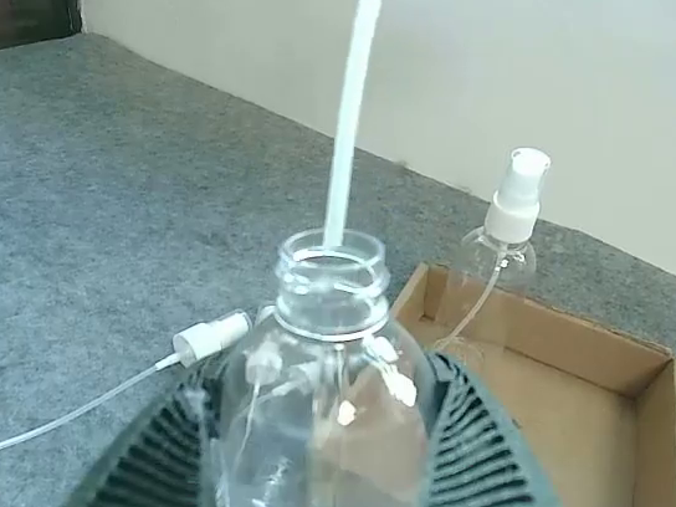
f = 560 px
Between the spot at (47, 429) and the pale wall near (558, 59), the more distant from the lens is the pale wall near (558, 59).
The pale wall near (558, 59) and the capped bottle near (508, 219) sit about 22 cm from each other.
Taking depth into account, the spot at (408, 298) and the spot at (543, 40) are 24 cm apart.
Going straight from the spot at (144, 44) to the spot at (276, 406) covers 66 cm.
From the camera's viewpoint, the farther of the spot at (250, 195) and the capped bottle near (508, 219) is the spot at (250, 195).
The camera is separated from the spot at (408, 298) by 32 cm.
Between the spot at (543, 40) and the spot at (276, 406), the more distant from the lens is the spot at (543, 40).
